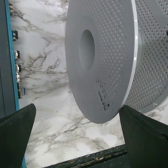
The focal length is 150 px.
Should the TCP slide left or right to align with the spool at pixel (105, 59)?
right
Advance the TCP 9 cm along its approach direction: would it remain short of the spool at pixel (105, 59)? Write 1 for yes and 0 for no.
0
